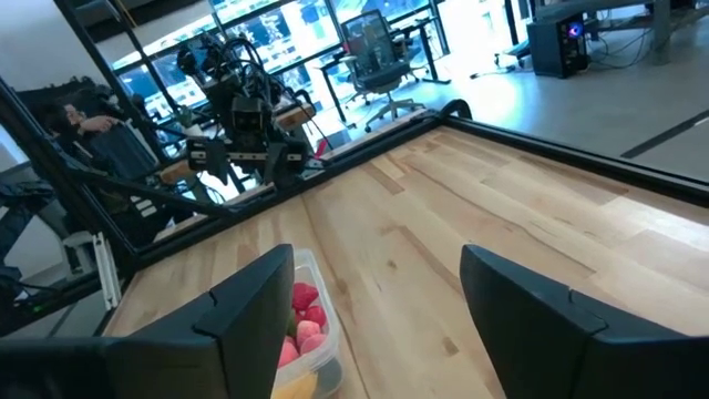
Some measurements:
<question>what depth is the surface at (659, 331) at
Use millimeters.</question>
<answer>60 mm</answer>
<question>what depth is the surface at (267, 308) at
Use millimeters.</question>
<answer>77 mm</answer>
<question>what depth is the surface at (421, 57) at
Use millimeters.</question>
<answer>3688 mm</answer>
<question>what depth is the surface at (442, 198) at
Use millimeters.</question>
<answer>535 mm</answer>
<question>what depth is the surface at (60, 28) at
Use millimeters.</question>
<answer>2758 mm</answer>
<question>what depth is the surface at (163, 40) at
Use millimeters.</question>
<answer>2788 mm</answer>
